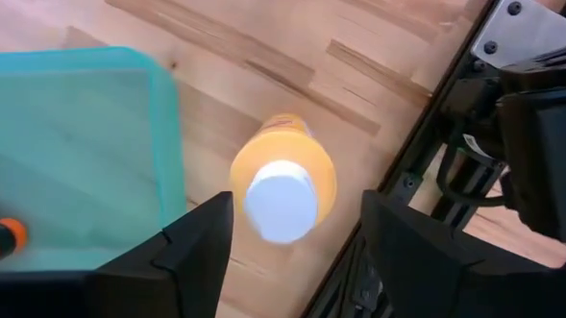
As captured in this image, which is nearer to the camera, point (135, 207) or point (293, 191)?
point (293, 191)

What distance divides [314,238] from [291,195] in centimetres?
18.8

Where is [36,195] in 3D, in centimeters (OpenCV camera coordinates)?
(-23.6, 3.5, 29.2)

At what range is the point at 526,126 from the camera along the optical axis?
0.133 m

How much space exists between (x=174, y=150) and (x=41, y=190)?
139 mm

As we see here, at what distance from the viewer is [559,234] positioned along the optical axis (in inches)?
5.28

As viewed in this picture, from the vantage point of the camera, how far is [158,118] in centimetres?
27.2

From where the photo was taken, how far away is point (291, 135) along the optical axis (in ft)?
0.450

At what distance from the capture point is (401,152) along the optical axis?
26.9 cm

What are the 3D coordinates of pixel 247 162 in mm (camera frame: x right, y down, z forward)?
(-16, 2, 137)

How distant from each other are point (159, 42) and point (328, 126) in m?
0.159

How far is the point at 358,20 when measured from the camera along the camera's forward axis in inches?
9.83

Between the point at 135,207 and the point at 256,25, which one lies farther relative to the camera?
the point at 135,207

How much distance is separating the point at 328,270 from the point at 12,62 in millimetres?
341

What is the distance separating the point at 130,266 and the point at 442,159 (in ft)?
0.826

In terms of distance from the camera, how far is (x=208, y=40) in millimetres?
257

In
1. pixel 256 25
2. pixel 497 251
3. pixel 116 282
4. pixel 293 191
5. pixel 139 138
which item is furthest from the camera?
pixel 139 138

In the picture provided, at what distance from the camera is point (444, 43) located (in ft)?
0.824

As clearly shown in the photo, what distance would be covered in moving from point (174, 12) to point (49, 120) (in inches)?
5.96

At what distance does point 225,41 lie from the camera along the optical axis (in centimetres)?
25.7

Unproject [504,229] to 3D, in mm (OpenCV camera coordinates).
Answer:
(198, 63, 284)

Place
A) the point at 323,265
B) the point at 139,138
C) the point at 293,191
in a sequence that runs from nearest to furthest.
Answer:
the point at 293,191 < the point at 139,138 < the point at 323,265

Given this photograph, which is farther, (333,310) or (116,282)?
(333,310)
